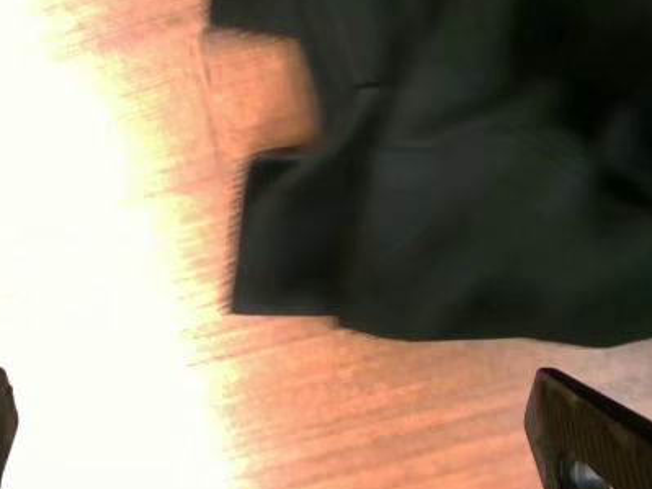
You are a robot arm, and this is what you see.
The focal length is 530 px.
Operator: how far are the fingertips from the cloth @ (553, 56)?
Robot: Distance is 0.160 m.
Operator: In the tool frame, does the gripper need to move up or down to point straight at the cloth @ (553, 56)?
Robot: Shift up.
